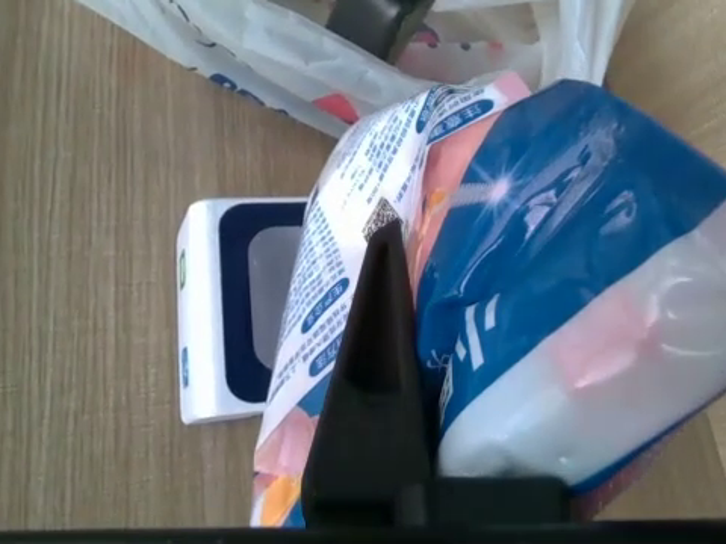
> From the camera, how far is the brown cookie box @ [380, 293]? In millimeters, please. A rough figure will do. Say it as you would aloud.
Not visible
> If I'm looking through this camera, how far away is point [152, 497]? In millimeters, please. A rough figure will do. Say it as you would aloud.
Two hundred eleven millimetres
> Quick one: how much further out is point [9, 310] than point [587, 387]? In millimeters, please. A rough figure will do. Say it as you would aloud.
One hundred fifty-one millimetres
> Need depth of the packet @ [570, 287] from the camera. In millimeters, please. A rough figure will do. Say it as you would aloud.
Sixty-two millimetres
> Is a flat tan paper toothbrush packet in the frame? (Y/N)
N
